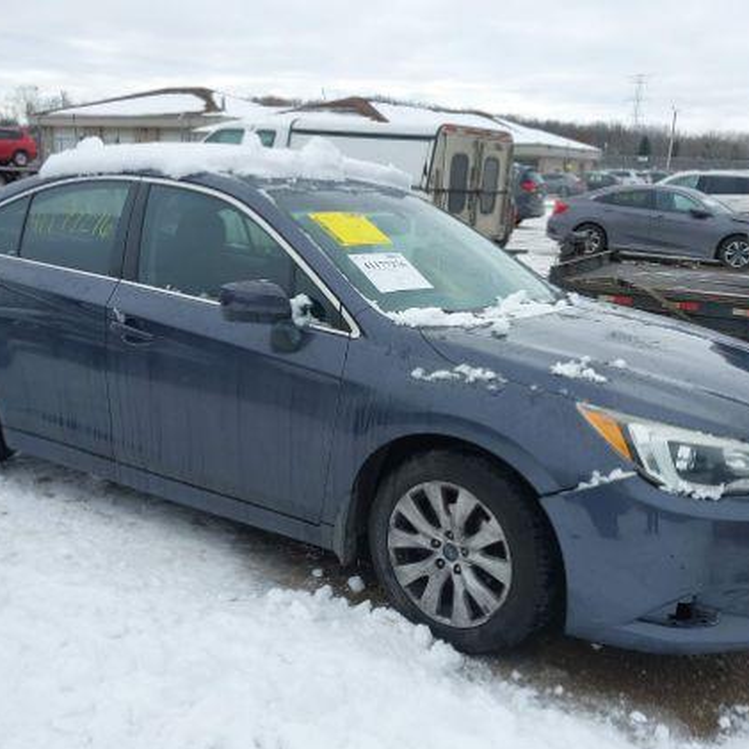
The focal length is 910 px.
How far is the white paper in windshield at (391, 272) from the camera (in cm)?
370.3
